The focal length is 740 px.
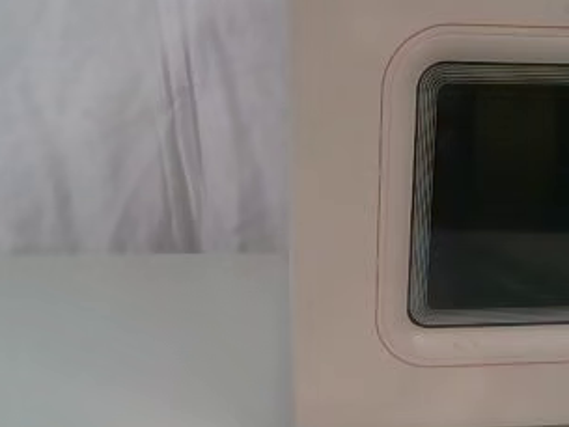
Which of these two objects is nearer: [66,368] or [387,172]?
[387,172]

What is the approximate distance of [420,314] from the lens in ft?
1.098

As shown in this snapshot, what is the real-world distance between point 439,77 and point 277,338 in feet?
0.846

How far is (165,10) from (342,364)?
420 mm

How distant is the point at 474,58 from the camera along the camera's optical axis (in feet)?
0.967

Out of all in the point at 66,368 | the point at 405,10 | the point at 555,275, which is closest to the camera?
the point at 405,10

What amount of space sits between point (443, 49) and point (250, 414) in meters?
0.237

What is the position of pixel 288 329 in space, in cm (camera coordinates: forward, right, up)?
(51.6, 0.4, -8.1)

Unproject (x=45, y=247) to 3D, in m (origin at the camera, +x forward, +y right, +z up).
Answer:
(0.729, -0.219, -0.033)

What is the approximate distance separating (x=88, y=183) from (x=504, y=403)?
0.475m

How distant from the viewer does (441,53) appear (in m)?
0.294

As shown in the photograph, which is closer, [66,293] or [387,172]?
[387,172]

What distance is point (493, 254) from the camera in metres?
0.328

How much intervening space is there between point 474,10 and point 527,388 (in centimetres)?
18.1

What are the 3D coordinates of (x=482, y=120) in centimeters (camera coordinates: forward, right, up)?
(30.6, 8.3, 3.9)

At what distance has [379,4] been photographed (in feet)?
0.939

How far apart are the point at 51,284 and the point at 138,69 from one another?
0.201 m

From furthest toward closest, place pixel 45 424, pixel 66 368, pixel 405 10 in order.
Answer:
pixel 66 368
pixel 45 424
pixel 405 10

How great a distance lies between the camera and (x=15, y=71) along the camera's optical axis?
0.684m

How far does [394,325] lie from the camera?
1.094 ft

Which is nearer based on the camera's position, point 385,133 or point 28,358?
point 385,133

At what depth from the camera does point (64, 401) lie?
449 millimetres

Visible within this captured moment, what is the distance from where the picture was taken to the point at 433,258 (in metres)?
0.327
